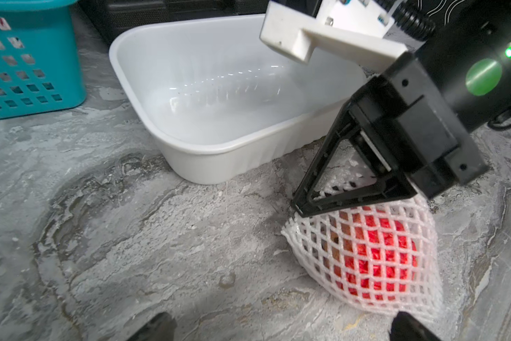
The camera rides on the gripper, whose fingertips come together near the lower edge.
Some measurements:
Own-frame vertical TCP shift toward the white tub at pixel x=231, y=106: up
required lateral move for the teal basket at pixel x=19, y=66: left
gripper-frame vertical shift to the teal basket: up by 9.1 centimetres
